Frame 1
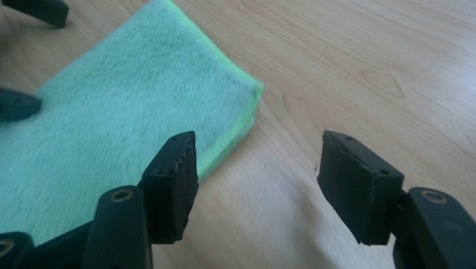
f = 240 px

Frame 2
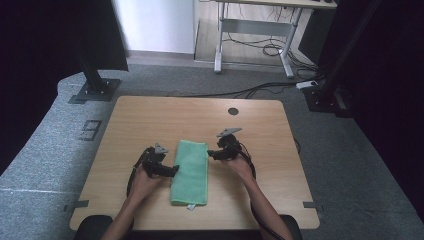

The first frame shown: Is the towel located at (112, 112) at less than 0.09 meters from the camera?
No
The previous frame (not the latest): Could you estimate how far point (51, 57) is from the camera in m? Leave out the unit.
0.192
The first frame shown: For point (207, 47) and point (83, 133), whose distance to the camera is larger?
point (207, 47)
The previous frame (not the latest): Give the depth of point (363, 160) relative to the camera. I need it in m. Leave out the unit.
0.075
